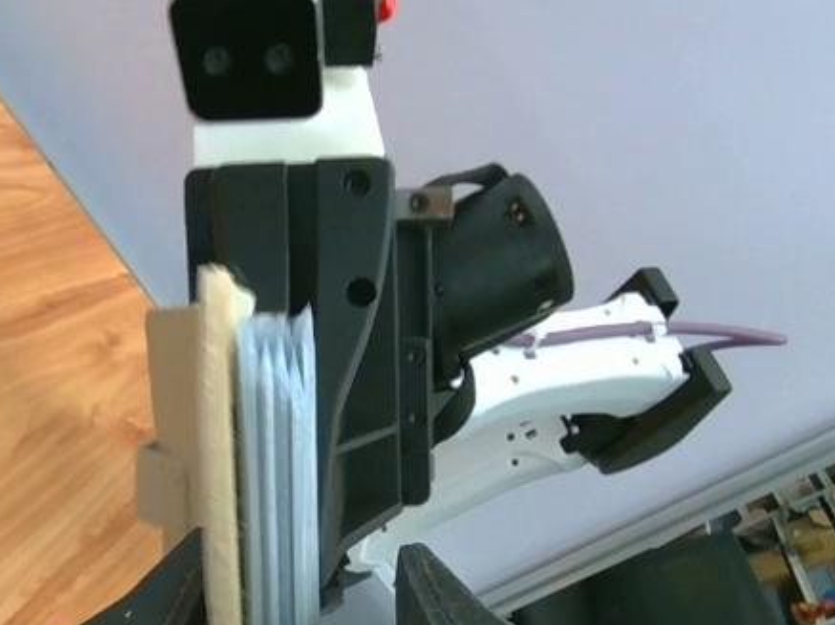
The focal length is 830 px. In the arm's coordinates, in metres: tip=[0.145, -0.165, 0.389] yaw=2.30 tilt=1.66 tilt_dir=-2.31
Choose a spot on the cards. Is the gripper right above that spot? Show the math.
Cards: at (281, 543)
Spot straight below the gripper: below the picture
Offset right in the picture ≈ -0.023 m
Offset up in the picture ≈ -0.025 m (measured parallel to the ground, though from here the point appears above the landing spot)
Picture right, in the arm's axes = (cos(yaw), sin(yaw)) = (cos(2.30), sin(2.30)) = (-0.666, 0.746)
Picture up, in the arm's axes = (-sin(yaw), cos(yaw)) = (-0.746, -0.666)
Move = offset right · picture right + offset up · picture up = -0.023 · (-0.666, 0.746) + (-0.025) · (-0.746, -0.666) = (0.034, -0.001) m
New position = tip + move = (0.145, -0.165) + (0.034, -0.001) = (0.179, -0.166) m
Distance to move = √(0.034² + (-0.001)²) = 0.034 m
Lined up (within 0.02 m)? 0.034 ≥ 0.02, so no
